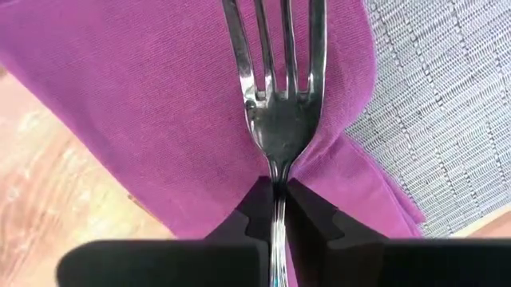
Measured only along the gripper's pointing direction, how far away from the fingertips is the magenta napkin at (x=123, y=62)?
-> 1.4 centimetres
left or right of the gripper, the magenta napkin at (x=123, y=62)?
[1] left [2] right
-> [1] left
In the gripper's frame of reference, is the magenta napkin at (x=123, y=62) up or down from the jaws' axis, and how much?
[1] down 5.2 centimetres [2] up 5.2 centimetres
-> [2] up 5.2 centimetres
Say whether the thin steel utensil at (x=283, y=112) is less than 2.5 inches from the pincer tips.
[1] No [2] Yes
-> [2] Yes
